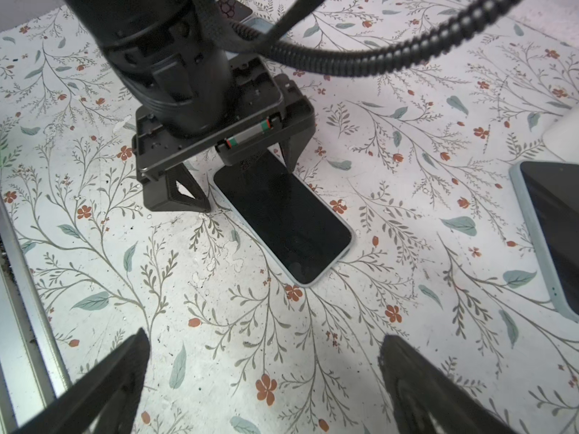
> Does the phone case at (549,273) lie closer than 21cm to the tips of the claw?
no
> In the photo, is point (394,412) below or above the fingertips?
below
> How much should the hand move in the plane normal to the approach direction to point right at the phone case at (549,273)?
right by 25.5cm, down by 5.6cm
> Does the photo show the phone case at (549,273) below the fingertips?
no
